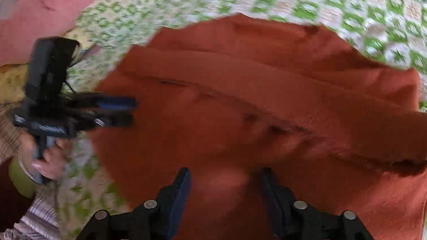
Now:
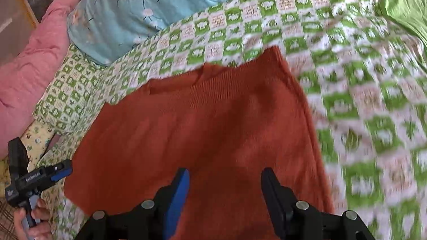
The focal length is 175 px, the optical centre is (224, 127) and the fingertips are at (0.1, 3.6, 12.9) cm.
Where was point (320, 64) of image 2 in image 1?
out of view
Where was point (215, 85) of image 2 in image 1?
[329, 57]
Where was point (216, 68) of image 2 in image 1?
[334, 37]
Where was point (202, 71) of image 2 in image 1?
[315, 31]
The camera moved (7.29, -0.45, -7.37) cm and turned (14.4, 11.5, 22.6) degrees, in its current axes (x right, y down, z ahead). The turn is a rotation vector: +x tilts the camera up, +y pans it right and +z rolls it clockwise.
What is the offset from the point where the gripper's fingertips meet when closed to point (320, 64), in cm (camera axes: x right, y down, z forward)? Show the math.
Match in image 1: out of view, so can't triangulate
Depth by eye: about 21.4 cm
Right of the camera: about 13.8 cm
Down from the camera: about -9.1 cm
Offset = (right, down, depth) - fingertips = (13.8, -9.1, 21.4) - (0.1, 3.6, 12.9) = (13.7, -12.7, 8.5) cm
Would closing now pinch that exact spot? no
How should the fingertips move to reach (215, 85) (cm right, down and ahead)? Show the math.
Match in image 1: (329, 57)
Lens distortion: too large to triangulate
Depth by eye: about 26.5 cm
Right of the camera = (x - centre x) * depth / focal length = (215 - 224) * 26.5 / 175 = -1.4 cm
Down from the camera = (y - centre y) * depth / focal length = (85 - 127) * 26.5 / 175 = -6.4 cm
Offset = (right, down, depth) - fingertips = (-1.4, -6.4, 26.5) - (0.1, 3.6, 12.9) = (-1.5, -10.0, 13.6) cm
Would closing now pinch that exact spot? no
